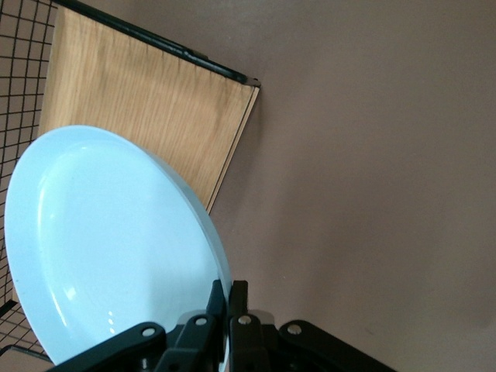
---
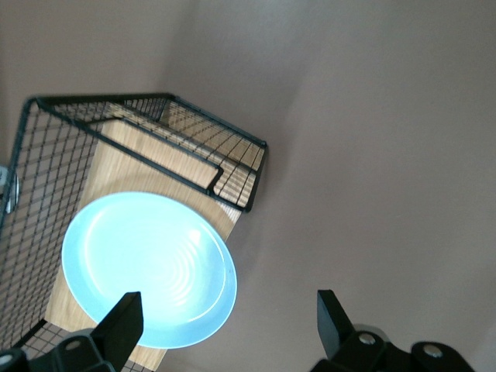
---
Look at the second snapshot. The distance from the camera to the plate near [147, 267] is 12.4 in.
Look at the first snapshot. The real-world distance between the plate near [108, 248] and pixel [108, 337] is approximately 2.5 in.
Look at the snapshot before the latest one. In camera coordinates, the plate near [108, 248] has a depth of 7.4 in.
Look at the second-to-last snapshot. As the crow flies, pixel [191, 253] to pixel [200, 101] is 4.7 in.
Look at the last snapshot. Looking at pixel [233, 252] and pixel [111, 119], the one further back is pixel [233, 252].
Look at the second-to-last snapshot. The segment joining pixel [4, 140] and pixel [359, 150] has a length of 18.8 in.
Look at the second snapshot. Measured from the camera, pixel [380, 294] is 18.9 in away.
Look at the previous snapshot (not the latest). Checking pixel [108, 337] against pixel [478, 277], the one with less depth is pixel [108, 337].
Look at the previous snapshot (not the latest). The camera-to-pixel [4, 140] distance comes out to 15.9 in.
